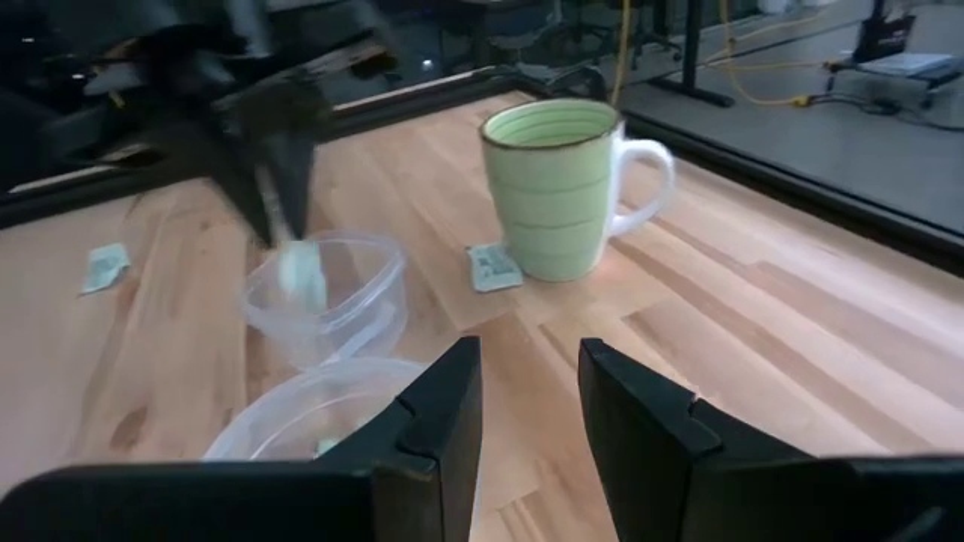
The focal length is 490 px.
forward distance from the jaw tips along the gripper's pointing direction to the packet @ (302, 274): 18.4 centimeters
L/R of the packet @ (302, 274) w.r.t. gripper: Left
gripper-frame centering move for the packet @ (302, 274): 12.7 centimeters left, 5.0 centimeters down
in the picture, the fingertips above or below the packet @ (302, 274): Below
